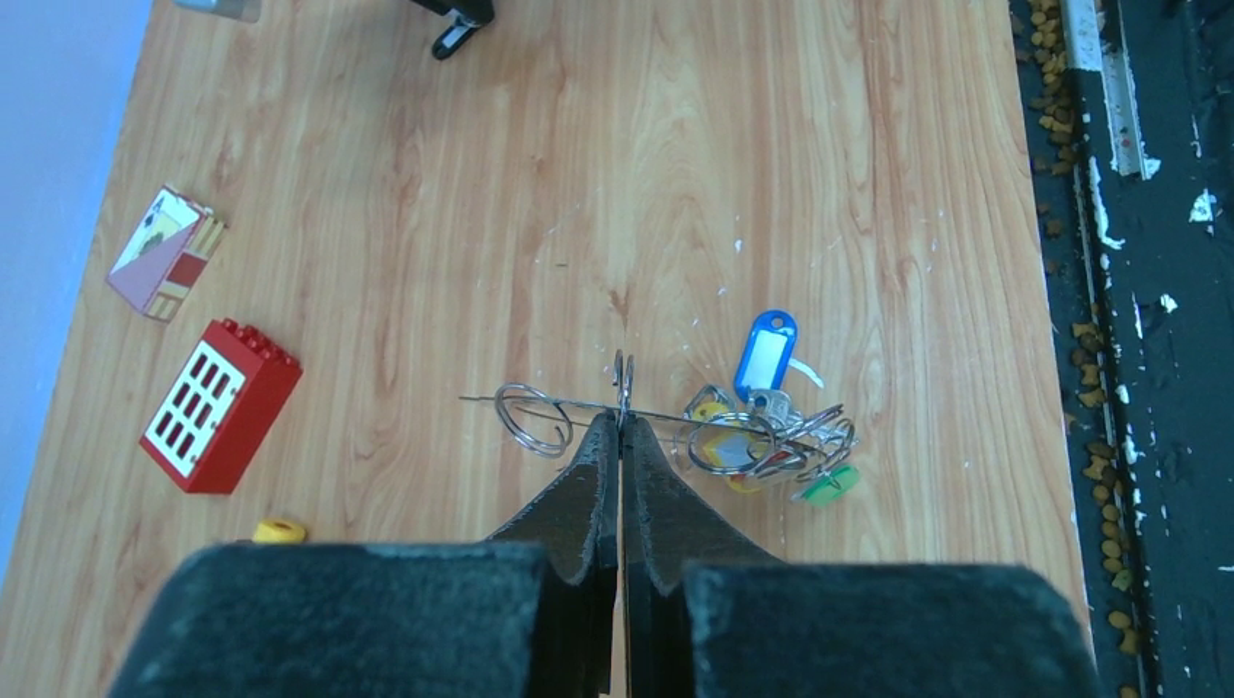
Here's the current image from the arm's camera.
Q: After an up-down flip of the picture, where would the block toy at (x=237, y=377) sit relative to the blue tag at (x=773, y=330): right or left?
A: Left
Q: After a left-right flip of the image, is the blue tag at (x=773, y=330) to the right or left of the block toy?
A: Left
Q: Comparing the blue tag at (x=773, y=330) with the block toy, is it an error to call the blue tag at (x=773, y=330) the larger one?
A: Yes
